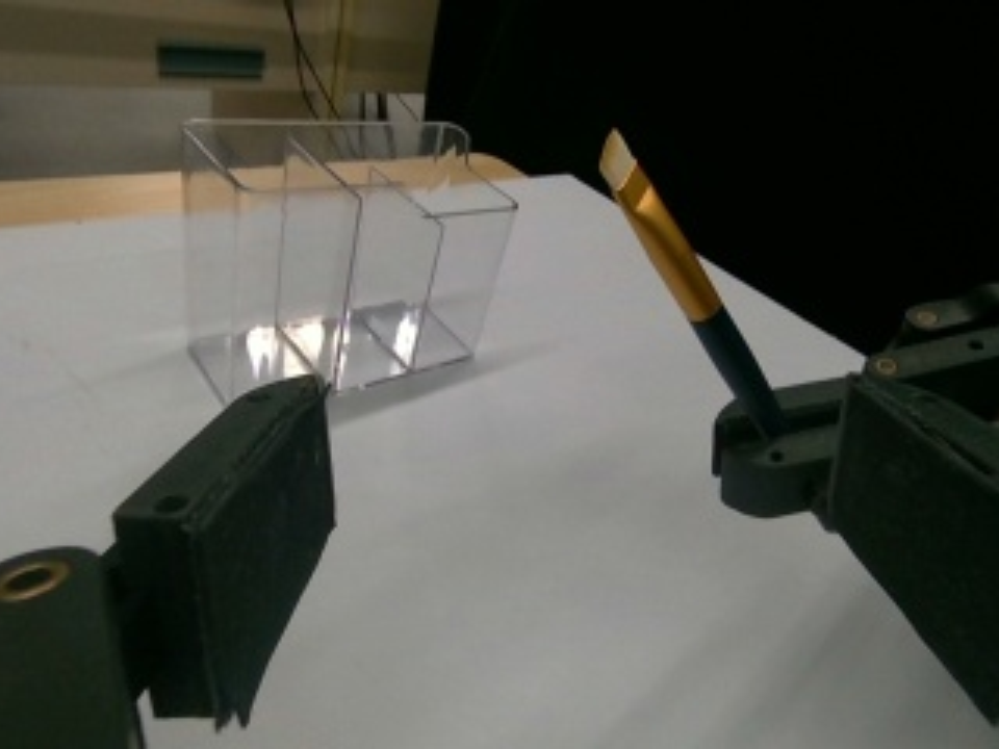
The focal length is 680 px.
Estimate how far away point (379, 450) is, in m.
0.282
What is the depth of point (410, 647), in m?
0.216
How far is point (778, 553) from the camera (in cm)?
29.3
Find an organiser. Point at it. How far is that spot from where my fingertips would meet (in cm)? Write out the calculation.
Where the fingertips would meet: at (570, 419), depth: about 11.4 cm
Organiser: at (348, 223), depth: about 24.8 cm
Ahead = object depth - fingertip depth = 24.8 - 11.4 = 13.4 cm
Right of the fingertips: about -7.0 cm
Down from the fingertips: about -6.3 cm
Total distance = sqrt(ahead^2 + right^2 + down^2) = sqrt(13.4^2 + (-7.0)^2 + (-6.3)^2) = 16.4 cm
